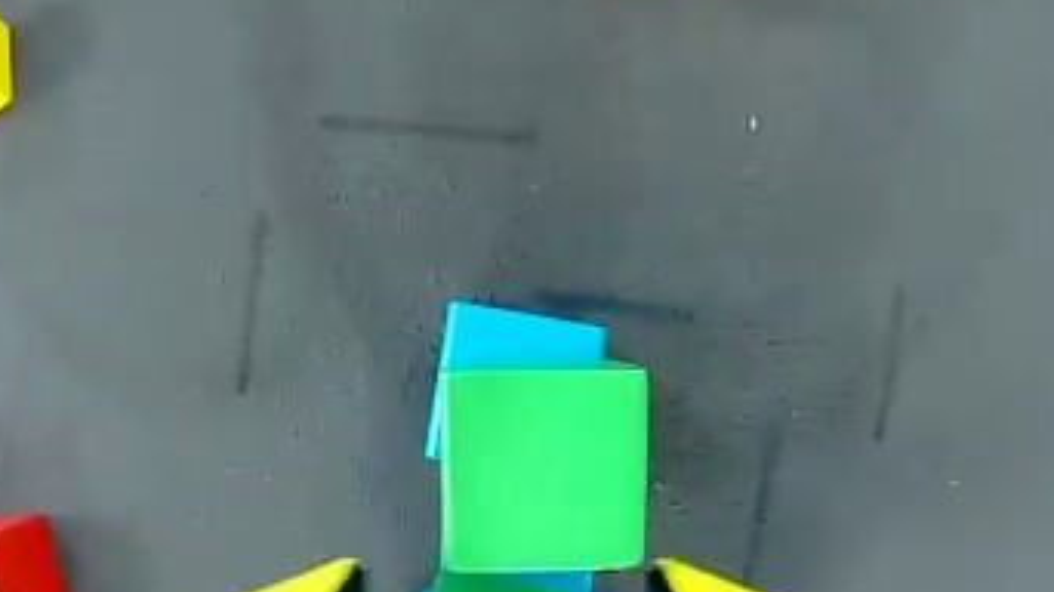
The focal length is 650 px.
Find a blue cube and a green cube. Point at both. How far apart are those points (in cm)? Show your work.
Blue cube: at (485, 334), depth ≈ 11.5 cm
Green cube: at (540, 448), depth ≈ 8.9 cm
Offset in the image plane ≈ 1.8 cm
Depth offset = 11.5 - 8.9 = 2.6 cm
Straight-line distance = √(offset in the image plane² + depth offset²) = √(1.8² + 2.6²) = 3.2 cm
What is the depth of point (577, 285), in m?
0.146
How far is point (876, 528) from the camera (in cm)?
14.7
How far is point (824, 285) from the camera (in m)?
0.146
